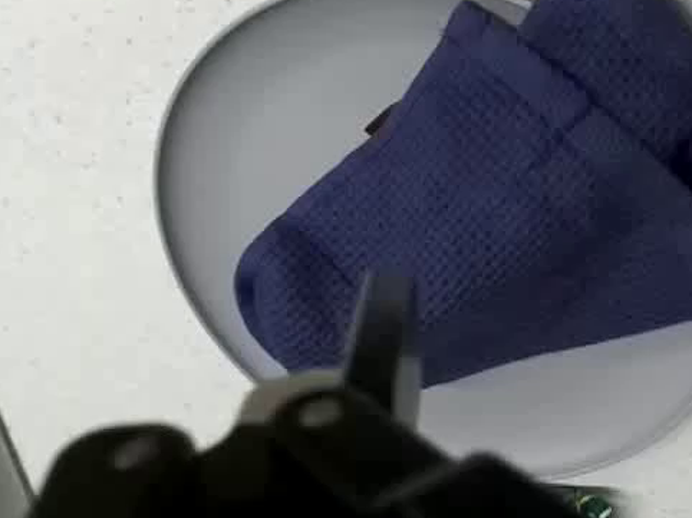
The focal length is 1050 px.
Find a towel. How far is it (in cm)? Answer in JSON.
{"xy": [560, 187], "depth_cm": 39.0}
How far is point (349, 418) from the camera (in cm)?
11.1
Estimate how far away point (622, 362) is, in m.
0.476
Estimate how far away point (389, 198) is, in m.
0.404
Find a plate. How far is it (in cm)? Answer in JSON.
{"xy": [312, 62], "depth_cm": 43.3}
